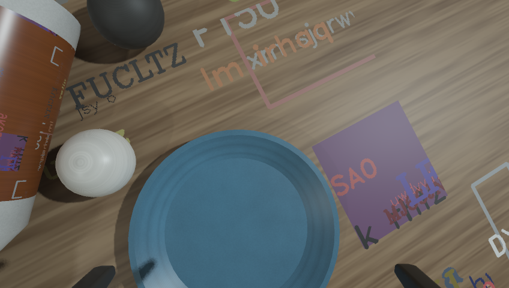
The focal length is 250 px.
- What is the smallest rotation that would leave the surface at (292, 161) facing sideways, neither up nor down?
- 53°
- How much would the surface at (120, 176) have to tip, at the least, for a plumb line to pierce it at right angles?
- 65°
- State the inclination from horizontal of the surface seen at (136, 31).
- 63°
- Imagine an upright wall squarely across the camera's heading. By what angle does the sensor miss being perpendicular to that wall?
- 9°
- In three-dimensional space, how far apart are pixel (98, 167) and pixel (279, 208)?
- 11 centimeters
